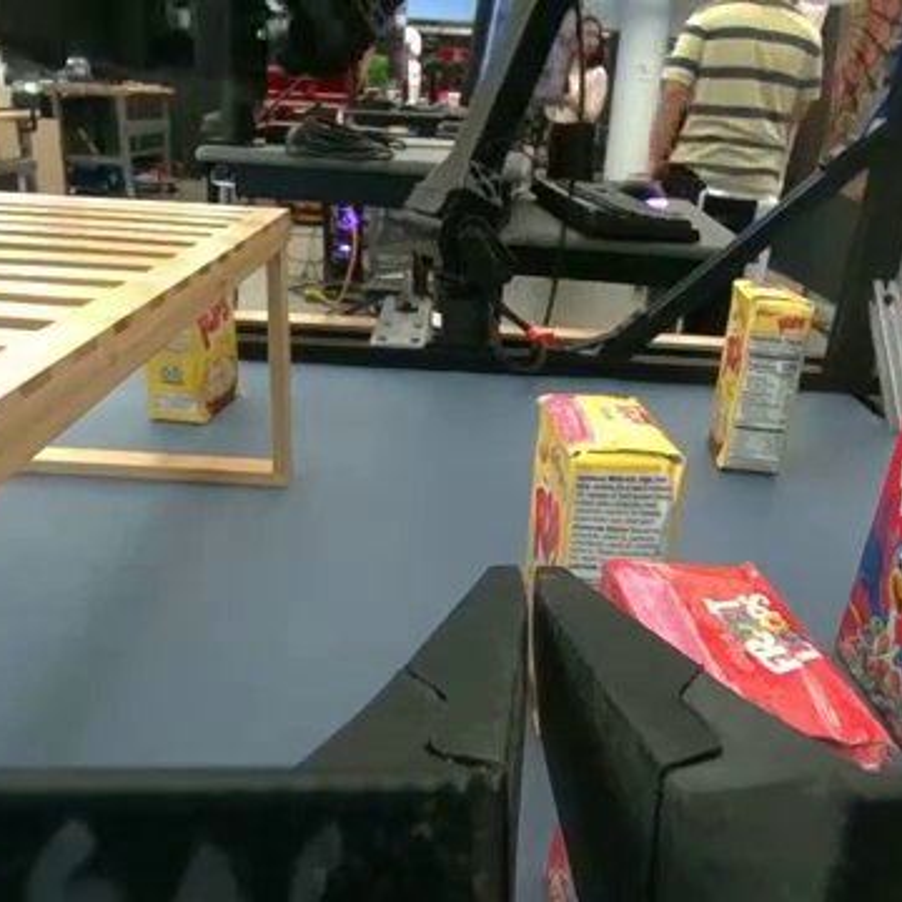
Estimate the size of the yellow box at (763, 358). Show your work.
Physical size: about 12.6 cm
Edges: (744, 469), (776, 286)
Apparent size = sqrt((776 - 744)^2 + (469 - 286)^2) = 186 px
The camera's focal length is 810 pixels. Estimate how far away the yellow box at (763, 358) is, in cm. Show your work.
Distance from the camera = focal length * physical size / apparent size = 810 * 12.6 / 186 = 54.9 cm
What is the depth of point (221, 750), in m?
0.310
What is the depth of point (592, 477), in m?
0.279
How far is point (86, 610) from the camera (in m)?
0.386
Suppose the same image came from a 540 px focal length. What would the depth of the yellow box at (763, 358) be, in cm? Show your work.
Distance from the camera = focal length * physical size / apparent size = 540 * 12.6 / 186 = 36.6 cm
